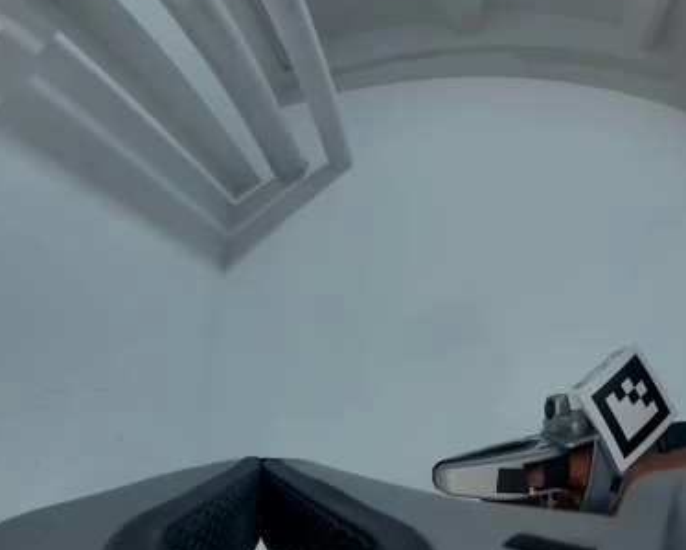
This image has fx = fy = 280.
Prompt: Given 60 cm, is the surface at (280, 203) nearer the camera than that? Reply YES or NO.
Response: NO

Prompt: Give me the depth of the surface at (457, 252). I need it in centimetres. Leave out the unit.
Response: 91.3

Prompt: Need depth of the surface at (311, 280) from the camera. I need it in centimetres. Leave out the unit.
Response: 97.9

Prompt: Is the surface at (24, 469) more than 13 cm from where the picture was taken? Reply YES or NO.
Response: YES

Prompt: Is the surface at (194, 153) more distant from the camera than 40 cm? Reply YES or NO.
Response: YES

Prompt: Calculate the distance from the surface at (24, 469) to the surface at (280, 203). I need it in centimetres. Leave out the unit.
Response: 120.5

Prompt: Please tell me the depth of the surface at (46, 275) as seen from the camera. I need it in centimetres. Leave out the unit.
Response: 37.7

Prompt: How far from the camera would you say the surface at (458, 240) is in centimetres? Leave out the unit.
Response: 93.0

